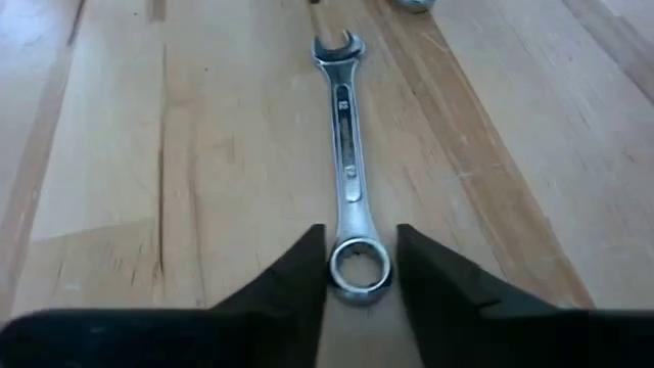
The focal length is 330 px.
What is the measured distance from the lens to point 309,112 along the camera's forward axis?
133mm

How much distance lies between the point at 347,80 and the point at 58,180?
0.121m

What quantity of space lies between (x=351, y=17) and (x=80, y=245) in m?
0.144

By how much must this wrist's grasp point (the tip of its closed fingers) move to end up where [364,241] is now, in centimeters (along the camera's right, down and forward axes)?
(-0.1, -0.2, -0.8)

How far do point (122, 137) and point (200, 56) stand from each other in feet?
0.169

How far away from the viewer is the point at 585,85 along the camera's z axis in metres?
0.127

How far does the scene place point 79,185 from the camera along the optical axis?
5.11 inches

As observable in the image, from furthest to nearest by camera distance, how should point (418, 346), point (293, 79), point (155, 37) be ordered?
point (155, 37) → point (293, 79) → point (418, 346)

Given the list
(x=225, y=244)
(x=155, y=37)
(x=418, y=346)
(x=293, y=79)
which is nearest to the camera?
(x=418, y=346)

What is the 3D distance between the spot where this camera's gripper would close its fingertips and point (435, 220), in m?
0.026

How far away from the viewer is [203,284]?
4.11 inches

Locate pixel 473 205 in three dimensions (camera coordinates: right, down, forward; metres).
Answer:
(0.048, 0.006, 0.114)

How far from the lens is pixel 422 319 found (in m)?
0.084

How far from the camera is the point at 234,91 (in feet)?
0.483

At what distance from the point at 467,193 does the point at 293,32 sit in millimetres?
104

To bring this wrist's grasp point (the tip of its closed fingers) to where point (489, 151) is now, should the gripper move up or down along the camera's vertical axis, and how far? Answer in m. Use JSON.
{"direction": "up", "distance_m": 0.031}

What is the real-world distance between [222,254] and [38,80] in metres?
0.133

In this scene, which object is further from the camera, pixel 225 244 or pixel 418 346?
pixel 225 244

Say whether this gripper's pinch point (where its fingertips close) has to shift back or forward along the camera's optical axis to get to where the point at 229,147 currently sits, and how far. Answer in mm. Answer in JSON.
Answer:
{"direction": "forward", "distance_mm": 25}

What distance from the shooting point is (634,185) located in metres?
0.112

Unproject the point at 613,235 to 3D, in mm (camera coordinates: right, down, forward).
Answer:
(89, 15, 105)

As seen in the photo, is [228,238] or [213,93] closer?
[228,238]

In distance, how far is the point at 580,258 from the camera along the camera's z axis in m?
0.103

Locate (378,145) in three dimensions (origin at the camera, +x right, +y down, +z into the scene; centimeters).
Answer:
(1.7, -1.5, 12.4)

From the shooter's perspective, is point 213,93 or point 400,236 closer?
point 400,236

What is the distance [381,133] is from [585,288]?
3.16 inches

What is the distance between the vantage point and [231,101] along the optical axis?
145mm
